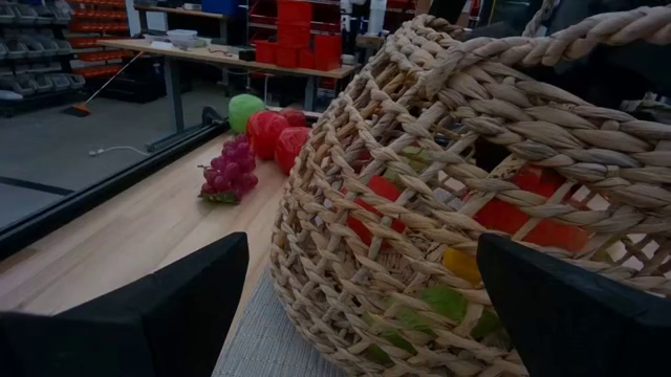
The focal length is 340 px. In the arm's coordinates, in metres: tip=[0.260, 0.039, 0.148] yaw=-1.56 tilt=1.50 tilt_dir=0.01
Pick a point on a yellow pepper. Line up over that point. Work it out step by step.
Yellow pepper: pixel (459, 262)
Spot straight below the gripper: below the picture
Error right in the picture ≈ 0.046 m
Error up in the picture ≈ 0.033 m
Picture right, in the arm's axes = (cos(yaw), sin(yaw)) = (cos(-1.56), sin(-1.56)) = (0.011, -1.000)
Picture up, in the arm's axes = (-sin(yaw), cos(yaw)) = (1.000, 0.011)
Move = error right × picture right + error up × picture up = 0.046 × (0.011, -1.000) + 0.033 × (1.000, 0.011) = (0.034, -0.046) m
New position = tip + move = (0.260, 0.039) + (0.034, -0.046) = (0.294, -0.007) m
Distance to move = √(0.034² + (-0.046)²) = 0.057 m
Already lined up (within 0.02 m)? 0.057 ≥ 0.02, so no
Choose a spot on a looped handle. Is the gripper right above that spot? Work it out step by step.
Looped handle: pixel (619, 27)
Spot straight below the gripper: below the picture
Error right in the picture ≈ 0.065 m
Error up in the picture ≈ 0.018 m
Picture right, in the arm's axes = (cos(yaw), sin(yaw)) = (cos(-1.56), sin(-1.56)) = (0.011, -1.000)
Picture up, in the arm's axes = (-sin(yaw), cos(yaw)) = (1.000, 0.011)
Move = error right × picture right + error up × picture up = 0.065 × (0.011, -1.000) + 0.018 × (1.000, 0.011) = (0.019, -0.065) m
New position = tip + move = (0.260, 0.039) + (0.019, -0.065) = (0.279, -0.026) m
Distance to move = √(0.019² + (-0.065)²) = 0.068 m
Lined up (within 0.02 m)? 0.068 ≥ 0.02, so no
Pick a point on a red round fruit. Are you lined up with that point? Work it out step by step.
Red round fruit: pixel (295, 136)
Spot straight below the gripper: below the picture
Error right in the picture ≈ -0.071 m
Error up in the picture ≈ 0.429 m
Picture right, in the arm's axes = (cos(yaw), sin(yaw)) = (cos(-1.56), sin(-1.56)) = (0.011, -1.000)
Picture up, in the arm's axes = (-sin(yaw), cos(yaw)) = (1.000, 0.011)
Move = error right × picture right + error up × picture up = -0.071 × (0.011, -1.000) + 0.429 × (1.000, 0.011) = (0.428, 0.076) m
New position = tip + move = (0.260, 0.039) + (0.428, 0.076) = (0.688, 0.115) m
Distance to move = √(0.428² + 0.076²) = 0.435 m
Lined up (within 0.02 m)? 0.435 ≥ 0.02, so no
